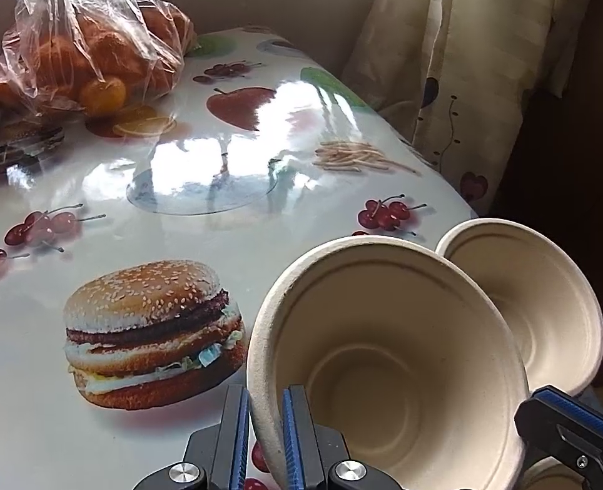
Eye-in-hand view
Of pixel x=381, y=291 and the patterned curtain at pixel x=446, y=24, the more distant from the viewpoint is the patterned curtain at pixel x=446, y=24.
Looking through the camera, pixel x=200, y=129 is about 0.31 m away.
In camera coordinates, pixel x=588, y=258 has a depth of 0.72 m.
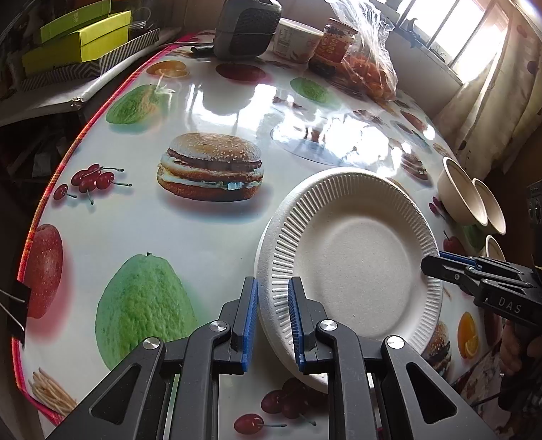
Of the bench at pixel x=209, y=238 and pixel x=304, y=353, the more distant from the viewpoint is the bench at pixel x=209, y=238.
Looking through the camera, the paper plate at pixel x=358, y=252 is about 0.16 m away.
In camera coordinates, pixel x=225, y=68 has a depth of 0.29 m.
